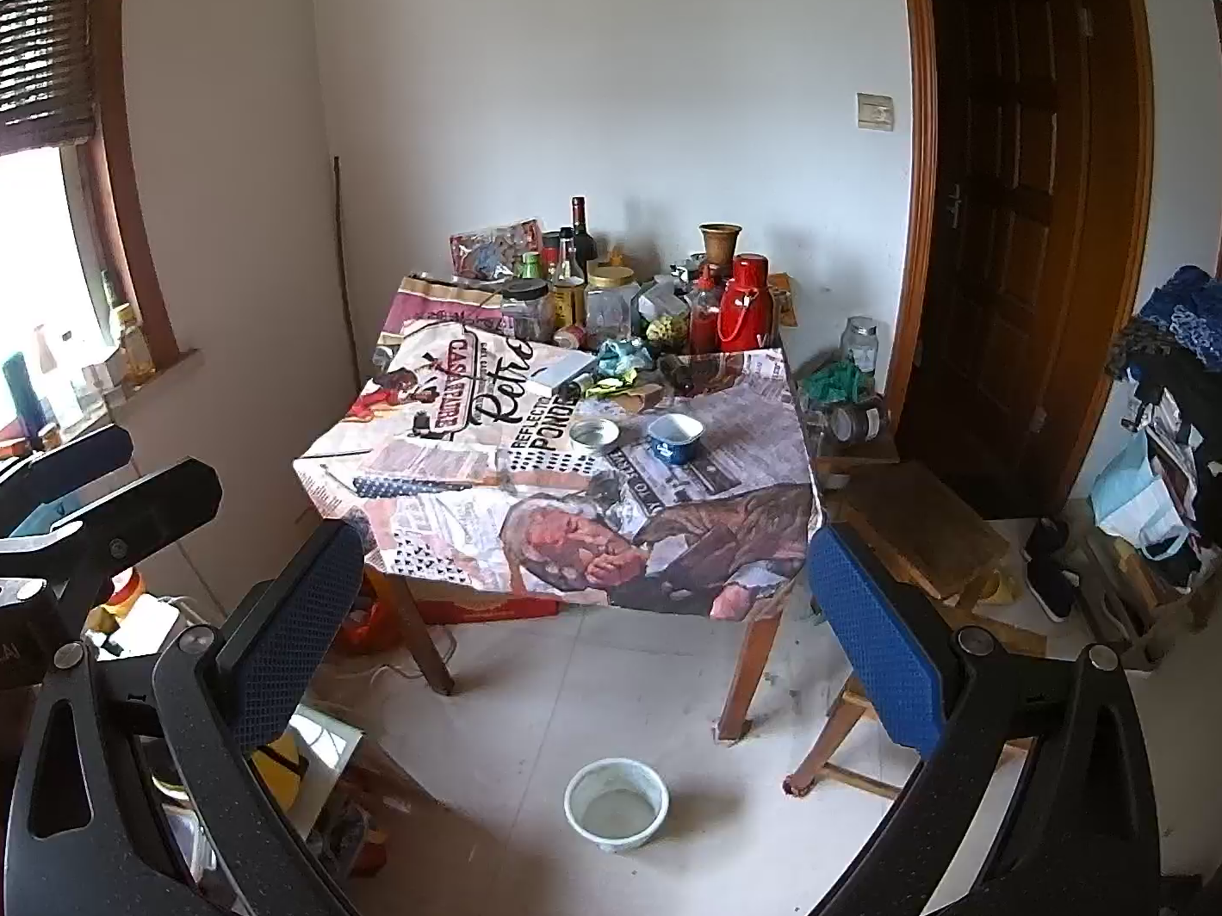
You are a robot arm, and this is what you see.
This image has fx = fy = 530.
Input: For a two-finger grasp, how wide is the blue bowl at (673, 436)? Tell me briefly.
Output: Close to 0.078 m.
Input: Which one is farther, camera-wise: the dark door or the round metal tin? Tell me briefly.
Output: the dark door
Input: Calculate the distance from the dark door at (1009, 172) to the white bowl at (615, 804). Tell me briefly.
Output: 2.251 m or so.
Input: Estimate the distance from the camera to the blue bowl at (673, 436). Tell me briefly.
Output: Around 0.726 m.
